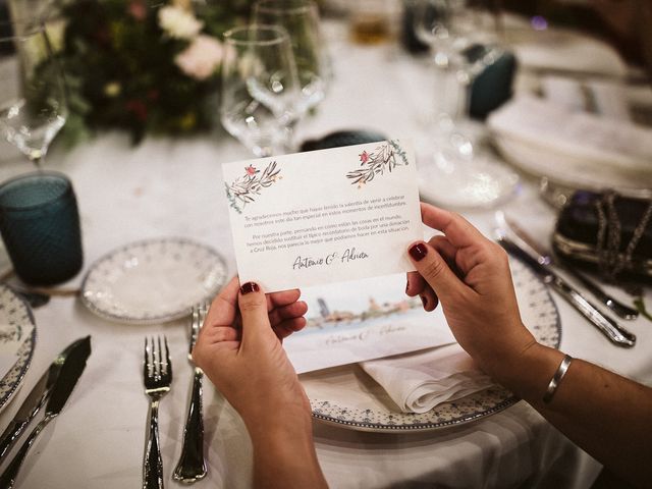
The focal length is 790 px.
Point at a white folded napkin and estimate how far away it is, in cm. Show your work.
Position in the image: (428, 377)
Edges: (365, 371), (488, 376)
Apparent size = √((488 − 365)² + (376 − 371)²) = 123 px
Actual size ≈ 11.5 cm
Distance from the camera = focal length × actual size ÷ apparent size = 790 × 11.5 ÷ 123 = 73.9 cm
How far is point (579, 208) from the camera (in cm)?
92.5
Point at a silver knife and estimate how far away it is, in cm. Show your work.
Position in the image: (571, 271)
Edges: (498, 218), (636, 318)
Apparent size = √((636 − 498)² + (318 − 218)²) = 170 px
Actual size ≈ 19.2 cm
Distance from the camera = focal length × actual size ÷ apparent size = 790 × 19.2 ÷ 170 = 89.2 cm
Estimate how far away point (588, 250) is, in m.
0.915
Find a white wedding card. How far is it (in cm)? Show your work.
Position in the image: (324, 215)
Edges: (232, 229), (418, 199)
Apparent size = √((418 − 232)² + (229 − 199)²) = 188 px
Actual size ≈ 17.0 cm
Distance from the camera = focal length × actual size ÷ apparent size = 790 × 17.0 ÷ 188 = 71.4 cm
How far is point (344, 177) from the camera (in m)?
0.716
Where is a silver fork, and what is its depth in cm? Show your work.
Position in the image: (195, 416)
Edges: (191, 483), (201, 304)
Apparent size = √((201 − 191)² + (483 − 304)²) = 179 px
Actual size ≈ 16.3 cm
Distance from the camera = focal length × actual size ÷ apparent size = 790 × 16.3 ÷ 179 = 71.9 cm
